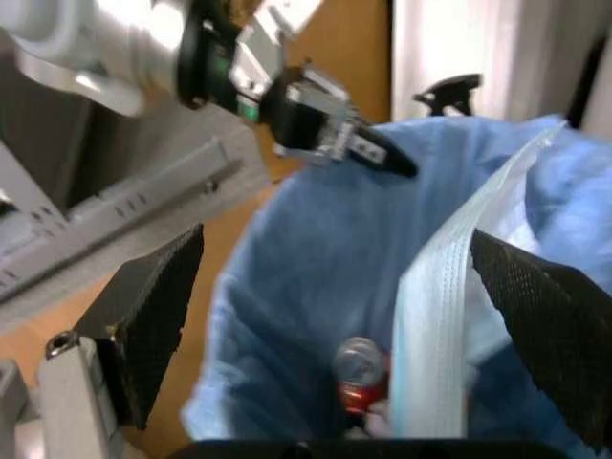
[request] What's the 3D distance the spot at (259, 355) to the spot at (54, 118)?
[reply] 881 mm
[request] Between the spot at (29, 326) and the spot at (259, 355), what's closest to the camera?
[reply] the spot at (259, 355)
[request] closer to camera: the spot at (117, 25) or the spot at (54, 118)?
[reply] the spot at (117, 25)
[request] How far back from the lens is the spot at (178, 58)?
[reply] 220 mm
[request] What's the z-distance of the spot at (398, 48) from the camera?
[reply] 542 mm
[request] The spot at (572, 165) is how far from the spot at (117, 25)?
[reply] 302 mm
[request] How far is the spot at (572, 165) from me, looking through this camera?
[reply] 185 mm
